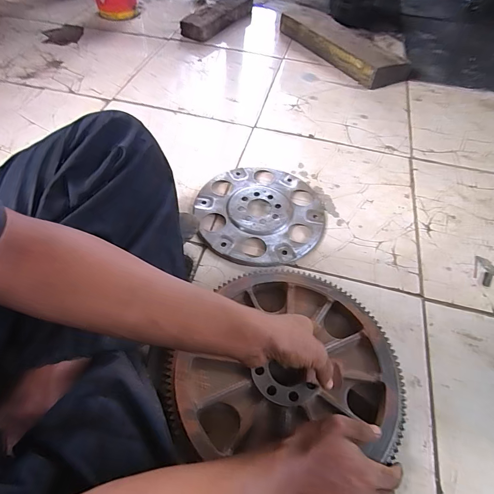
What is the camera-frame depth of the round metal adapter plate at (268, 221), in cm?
68.2
